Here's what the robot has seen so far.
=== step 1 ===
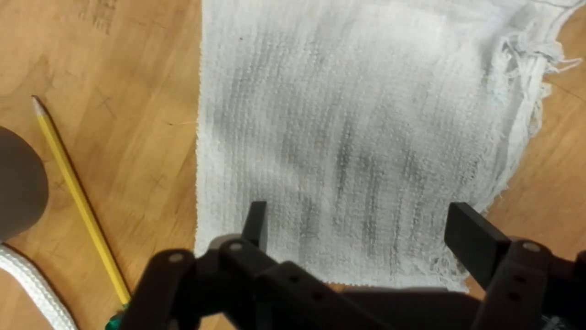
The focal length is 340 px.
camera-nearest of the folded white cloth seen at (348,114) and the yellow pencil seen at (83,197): The folded white cloth.
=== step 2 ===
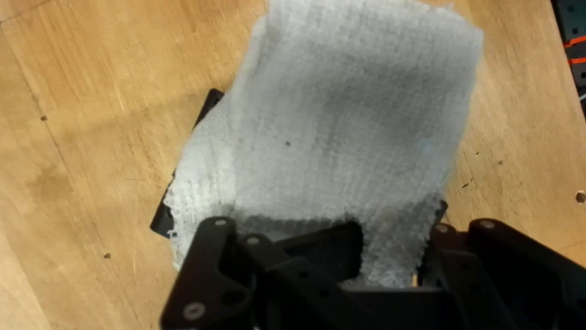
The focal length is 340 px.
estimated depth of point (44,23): 29.3 centimeters.
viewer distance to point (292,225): 13.9 centimeters.
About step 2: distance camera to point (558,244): 31.2 centimeters.
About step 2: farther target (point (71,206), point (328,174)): Point (71,206).
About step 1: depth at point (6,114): 24.8 centimeters.
